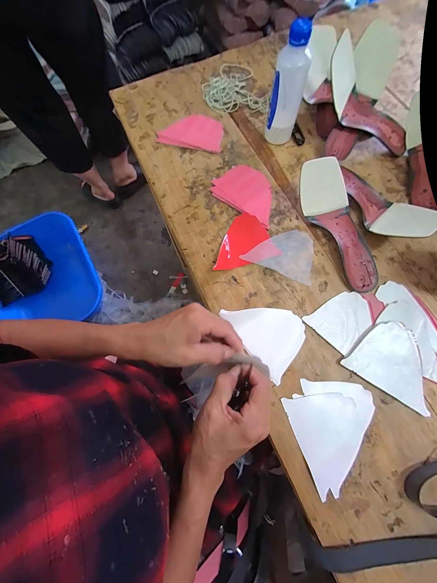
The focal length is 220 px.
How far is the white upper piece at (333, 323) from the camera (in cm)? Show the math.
Edges: (304, 316), (348, 354)
Real span ≈ 9.9 cm
Span in pixels = √((348 − 304)² + (354 − 316)²) = 58 px
Depth = focal length × real span ÷ span in pixels = 220 × 9.9 ÷ 58 = 37.6 cm
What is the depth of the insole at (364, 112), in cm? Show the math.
Edges: (337, 43), (399, 156)
Real span ≈ 25.7 cm
Span in pixels = √((399 − 337)² + (156 − 43)²) = 129 px
Depth = focal length × real span ÷ span in pixels = 220 × 25.7 ÷ 129 = 43.8 cm
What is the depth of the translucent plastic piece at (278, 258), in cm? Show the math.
Edges: (239, 256), (309, 285)
Real span ≈ 14.3 cm
Span in pixels = √((309 − 239)² + (285 − 256)²) = 76 px
Depth = focal length × real span ÷ span in pixels = 220 × 14.3 ÷ 76 = 41.4 cm
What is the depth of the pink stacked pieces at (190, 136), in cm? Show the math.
Edges: (157, 132), (220, 144)
Real span ≈ 14.5 cm
Span in pixels = √((220 − 157)² + (144 − 132)²) = 64 px
Depth = focal length × real span ÷ span in pixels = 220 × 14.5 ÷ 64 = 49.8 cm
